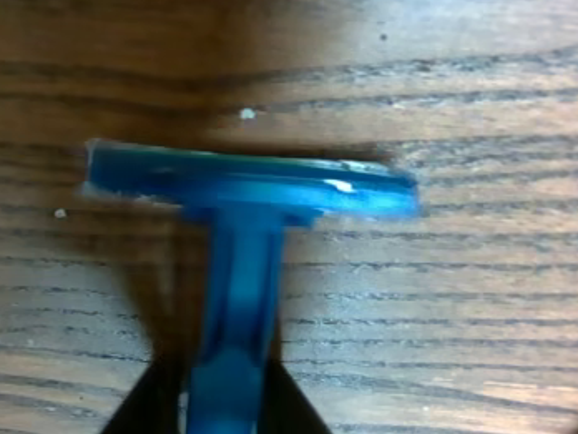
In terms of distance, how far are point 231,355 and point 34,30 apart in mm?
54

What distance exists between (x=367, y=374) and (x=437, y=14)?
0.201 ft

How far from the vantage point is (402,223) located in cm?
8.3

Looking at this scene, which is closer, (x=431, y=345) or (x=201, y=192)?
(x=201, y=192)

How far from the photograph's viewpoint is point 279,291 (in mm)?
88

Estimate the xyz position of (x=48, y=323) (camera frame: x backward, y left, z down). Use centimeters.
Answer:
(-8.8, 4.1, 1.8)

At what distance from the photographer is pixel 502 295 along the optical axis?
0.299ft

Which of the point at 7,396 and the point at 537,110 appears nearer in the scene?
the point at 537,110

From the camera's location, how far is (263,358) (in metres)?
0.085

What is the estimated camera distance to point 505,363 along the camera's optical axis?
9.9cm

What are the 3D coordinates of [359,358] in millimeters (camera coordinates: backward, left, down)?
(-96, -12, 24)

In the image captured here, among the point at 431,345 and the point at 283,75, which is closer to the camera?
the point at 283,75

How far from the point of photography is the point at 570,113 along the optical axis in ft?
0.249

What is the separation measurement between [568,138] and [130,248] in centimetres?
6.5

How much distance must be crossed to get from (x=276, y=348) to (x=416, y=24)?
0.056 m

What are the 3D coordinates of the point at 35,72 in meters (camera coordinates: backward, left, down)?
(-0.067, 0.033, -0.019)

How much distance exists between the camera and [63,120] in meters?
0.070

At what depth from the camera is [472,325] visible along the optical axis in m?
0.094

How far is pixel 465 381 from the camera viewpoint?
101mm

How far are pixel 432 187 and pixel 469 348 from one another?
3.3 cm

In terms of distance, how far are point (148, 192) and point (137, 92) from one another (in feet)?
0.045
